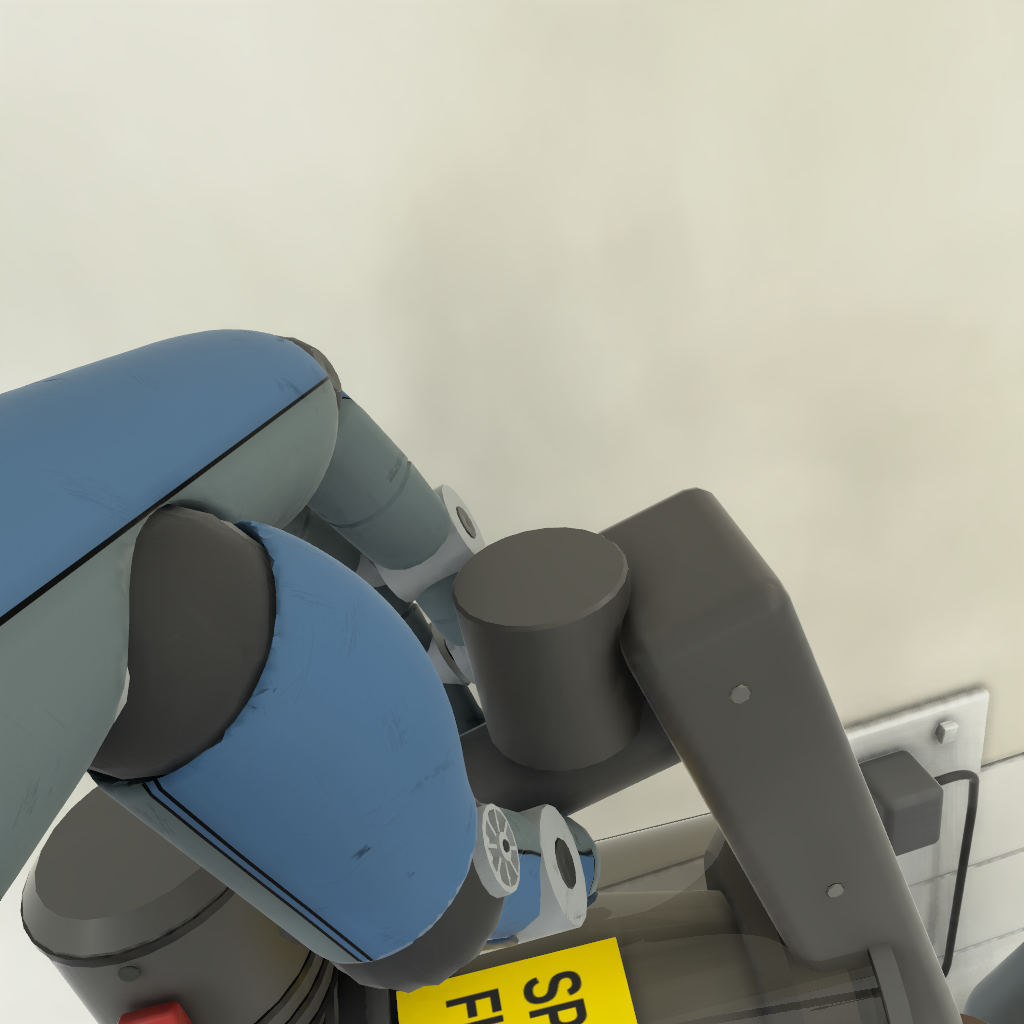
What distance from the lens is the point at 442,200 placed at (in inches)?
13.55

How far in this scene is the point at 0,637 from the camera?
8.3cm

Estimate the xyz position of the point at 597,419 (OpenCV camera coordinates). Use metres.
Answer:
(0.041, -0.045, 0.403)

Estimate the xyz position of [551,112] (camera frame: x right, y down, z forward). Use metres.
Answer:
(0.016, -0.162, 0.338)

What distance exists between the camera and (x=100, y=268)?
328 millimetres

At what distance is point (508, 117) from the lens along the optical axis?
33.6cm

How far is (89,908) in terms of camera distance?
8.79 inches

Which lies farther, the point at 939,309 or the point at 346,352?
the point at 939,309

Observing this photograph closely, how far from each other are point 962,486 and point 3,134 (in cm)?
48.5

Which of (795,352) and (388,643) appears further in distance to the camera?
(795,352)

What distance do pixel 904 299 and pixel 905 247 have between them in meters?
0.025

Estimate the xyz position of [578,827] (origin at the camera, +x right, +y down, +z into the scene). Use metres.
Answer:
(0.019, 0.090, 0.237)

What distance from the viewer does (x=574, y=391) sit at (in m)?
0.394

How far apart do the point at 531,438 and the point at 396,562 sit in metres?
0.175

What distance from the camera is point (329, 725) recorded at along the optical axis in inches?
4.66

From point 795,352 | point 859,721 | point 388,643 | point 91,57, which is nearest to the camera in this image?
point 388,643

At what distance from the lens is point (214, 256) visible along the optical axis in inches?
13.18

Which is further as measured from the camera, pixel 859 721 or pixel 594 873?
pixel 859 721

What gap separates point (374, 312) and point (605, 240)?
4.17 inches

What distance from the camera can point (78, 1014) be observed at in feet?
1.639

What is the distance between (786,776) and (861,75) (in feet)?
0.989

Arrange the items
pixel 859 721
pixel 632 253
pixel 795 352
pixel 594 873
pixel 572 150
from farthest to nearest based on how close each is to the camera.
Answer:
pixel 859 721 → pixel 795 352 → pixel 632 253 → pixel 572 150 → pixel 594 873

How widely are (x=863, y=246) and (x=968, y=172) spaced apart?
0.189ft
